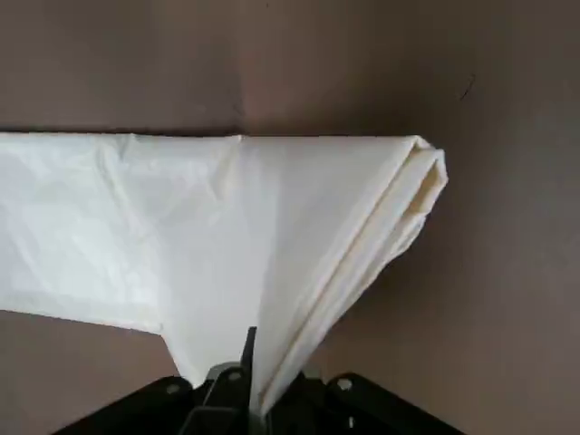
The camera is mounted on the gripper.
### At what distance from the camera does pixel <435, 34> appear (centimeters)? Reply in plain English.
From the viewpoint of this photo, pixel <435, 34> is 27.7 centimeters away.

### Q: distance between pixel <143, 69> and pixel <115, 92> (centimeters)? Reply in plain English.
As the crow flies, pixel <143, 69> to pixel <115, 92> is 4.0 centimeters.

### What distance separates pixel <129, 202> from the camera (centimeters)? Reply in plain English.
The distance between the lens and pixel <129, 202> is 33.8 centimeters.

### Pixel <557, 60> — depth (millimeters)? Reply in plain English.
The estimated depth of pixel <557, 60> from the camera is 267 millimeters.

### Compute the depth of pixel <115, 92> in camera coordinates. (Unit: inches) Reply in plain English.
The range from the camera to pixel <115, 92> is 13.6 inches.

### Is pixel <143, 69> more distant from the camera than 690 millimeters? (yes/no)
no

